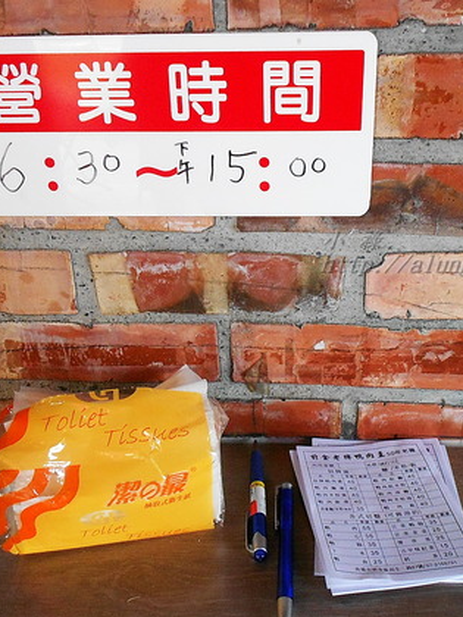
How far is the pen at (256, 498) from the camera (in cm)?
50.7
